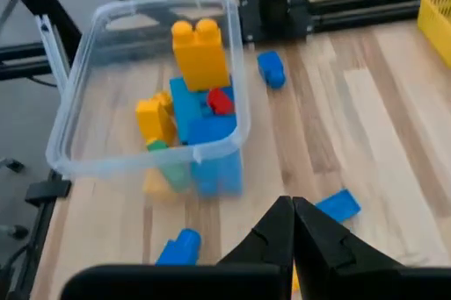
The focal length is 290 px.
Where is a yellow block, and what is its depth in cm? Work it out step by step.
Location: (196, 44)
Opposite edges: (195, 30), (205, 89)
Span in pixels = sqrt((205 - 195)**2 + (89 - 30)**2) = 60 px
Actual span ~ 8.3 cm
Depth = focal length * actual span / span in pixels = 290 * 8.3 / 60 = 40.1 cm
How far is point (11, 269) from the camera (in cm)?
34.8
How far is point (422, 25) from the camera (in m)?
0.510
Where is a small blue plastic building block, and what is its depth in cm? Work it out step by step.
Location: (270, 65)
Opposite edges: (259, 72), (283, 67)
Span in pixels = sqrt((283 - 259)**2 + (72 - 67)**2) = 25 px
Actual span ~ 4.0 cm
Depth = focal length * actual span / span in pixels = 290 * 4.0 / 25 = 46.4 cm
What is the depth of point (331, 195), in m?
0.374
